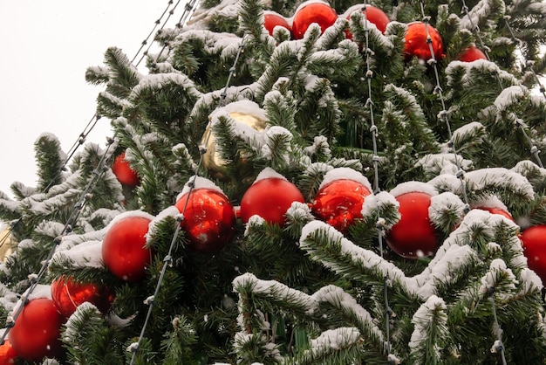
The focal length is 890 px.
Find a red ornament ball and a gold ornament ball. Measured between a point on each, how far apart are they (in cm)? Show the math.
Red ornament ball: pixel (127, 248), depth ≈ 261.6 cm
Gold ornament ball: pixel (210, 144), depth ≈ 288.0 cm
Gap across the image ≈ 38.7 cm
Depth gap = 288.0 − 261.6 = 26.4 cm
Total distance = √(gap across the image² + depth gap²) = √(38.7² + 26.4²) = 46.8 cm
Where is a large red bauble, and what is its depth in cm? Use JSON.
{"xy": [413, 227], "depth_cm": 259.6}
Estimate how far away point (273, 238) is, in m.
2.54
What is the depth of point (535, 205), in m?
2.63
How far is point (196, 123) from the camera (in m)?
3.08
